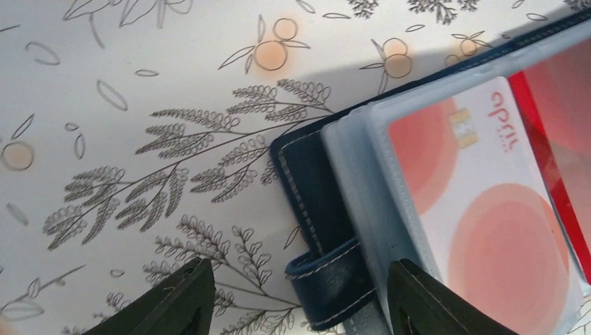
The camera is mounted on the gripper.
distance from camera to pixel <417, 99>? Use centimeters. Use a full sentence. The z-distance from the camera to pixel <417, 99> is 8.9 centimeters.
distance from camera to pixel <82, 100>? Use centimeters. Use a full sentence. The z-distance from the camera to pixel <82, 100> is 9.9 centimeters.
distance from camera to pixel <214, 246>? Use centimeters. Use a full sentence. The z-distance from the camera to pixel <214, 246> is 10.4 centimeters.
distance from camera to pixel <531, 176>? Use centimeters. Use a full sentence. The z-distance from the camera to pixel <531, 176> is 10.0 centimeters.
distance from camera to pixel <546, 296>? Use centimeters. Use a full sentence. The z-distance from the camera to pixel <546, 296> is 10.0 centimeters.
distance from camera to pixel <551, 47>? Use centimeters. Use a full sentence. The z-distance from the camera to pixel <551, 47> is 10.9 centimeters.
